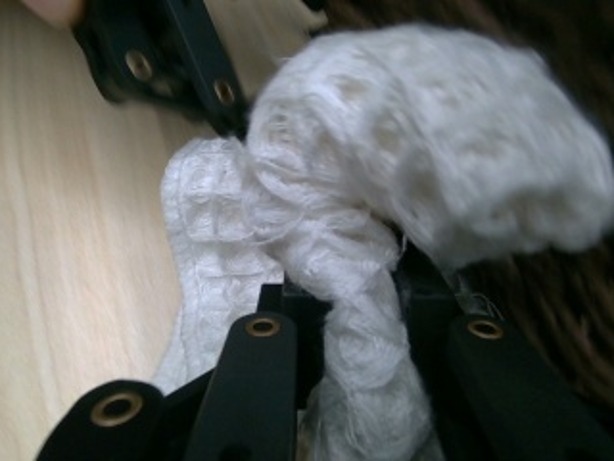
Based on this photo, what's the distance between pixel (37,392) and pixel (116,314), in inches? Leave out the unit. 1.1
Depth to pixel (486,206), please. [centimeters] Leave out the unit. 7.1
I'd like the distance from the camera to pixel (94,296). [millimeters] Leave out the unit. 127
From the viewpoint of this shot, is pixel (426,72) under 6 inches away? Yes.
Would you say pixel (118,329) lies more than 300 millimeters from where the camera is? No.
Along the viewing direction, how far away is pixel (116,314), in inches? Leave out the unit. 4.9
